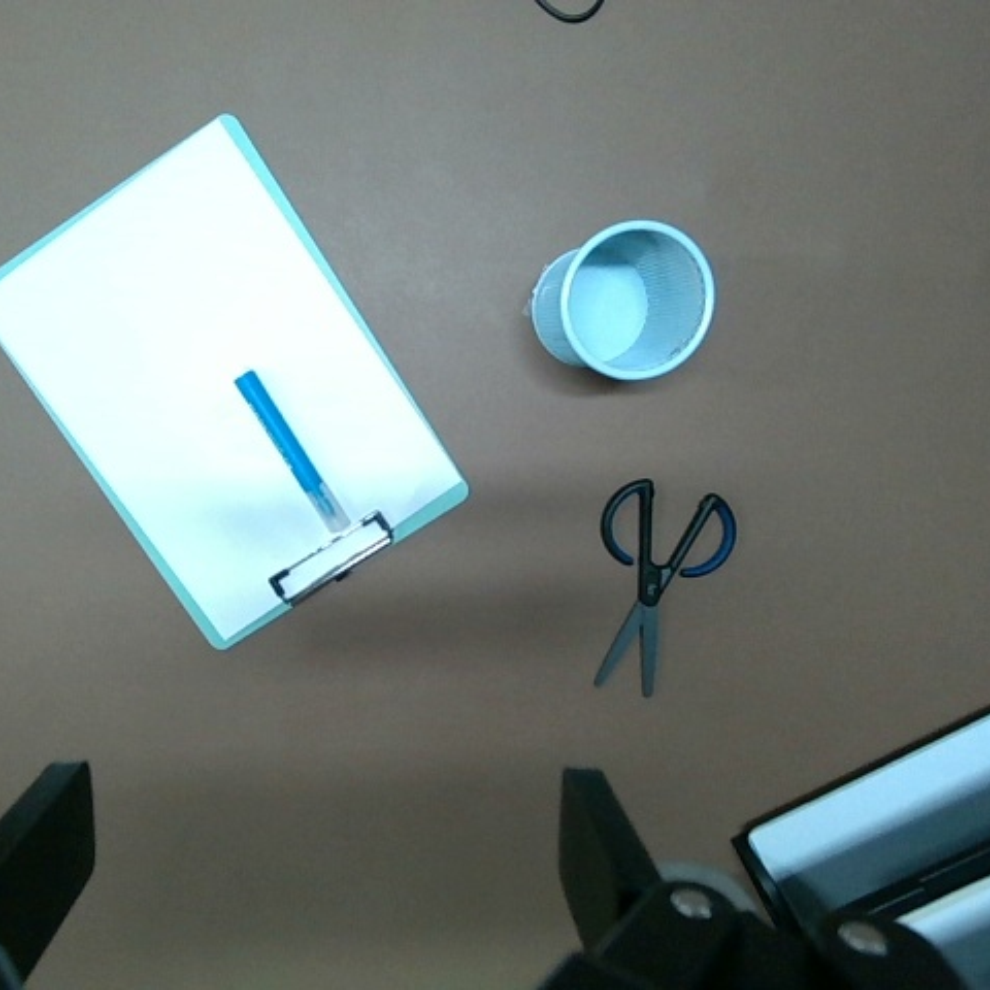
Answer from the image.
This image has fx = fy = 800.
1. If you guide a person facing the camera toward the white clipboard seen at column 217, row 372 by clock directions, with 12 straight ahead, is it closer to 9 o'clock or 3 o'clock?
3 o'clock
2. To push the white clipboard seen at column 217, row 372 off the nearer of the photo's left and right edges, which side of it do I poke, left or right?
right
